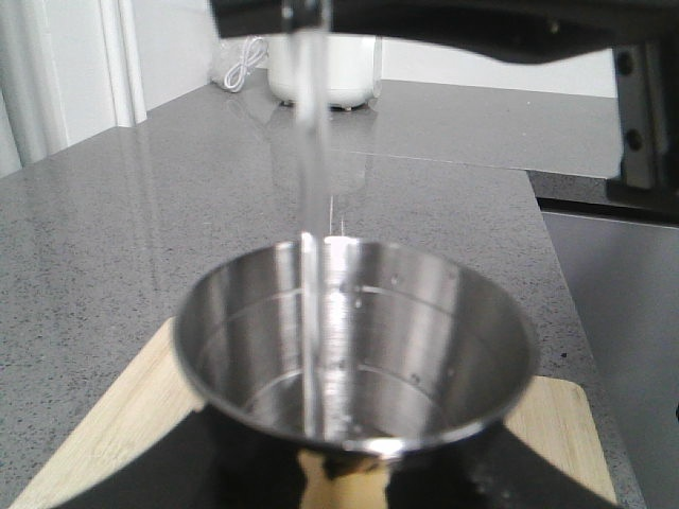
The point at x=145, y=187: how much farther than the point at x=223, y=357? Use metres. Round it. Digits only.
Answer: 0.50
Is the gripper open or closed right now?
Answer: Open, around the metal cup
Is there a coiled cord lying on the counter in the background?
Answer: Yes
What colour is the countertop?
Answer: Speckled grey
